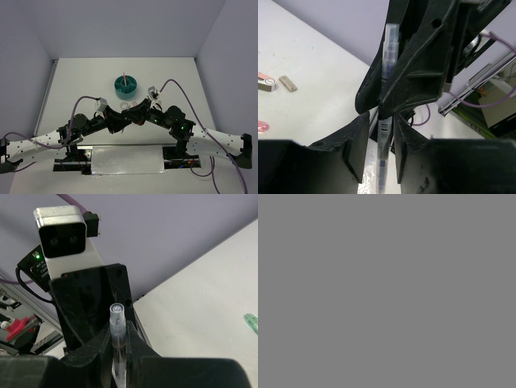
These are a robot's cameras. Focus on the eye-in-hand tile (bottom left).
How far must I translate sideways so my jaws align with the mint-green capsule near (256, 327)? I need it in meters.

0.299 meters right

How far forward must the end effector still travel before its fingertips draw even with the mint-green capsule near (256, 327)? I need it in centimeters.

13.7 centimeters

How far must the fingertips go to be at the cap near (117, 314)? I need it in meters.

0.039 meters

